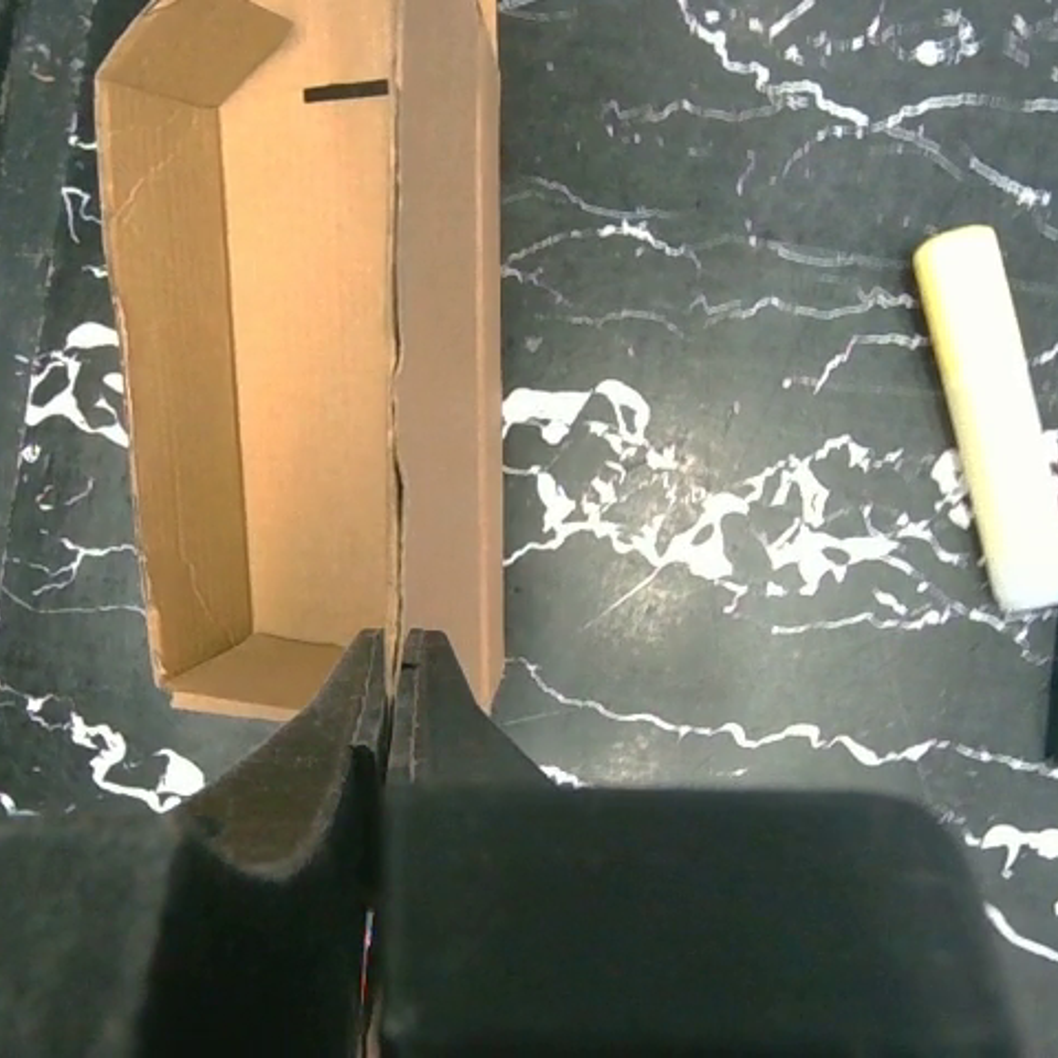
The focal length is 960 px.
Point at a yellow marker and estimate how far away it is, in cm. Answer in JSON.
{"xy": [957, 258], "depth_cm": 28.7}
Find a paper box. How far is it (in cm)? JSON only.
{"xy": [294, 111], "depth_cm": 28.0}
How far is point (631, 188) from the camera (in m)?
0.315
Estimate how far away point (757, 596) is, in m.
0.313
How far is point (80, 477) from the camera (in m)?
0.338
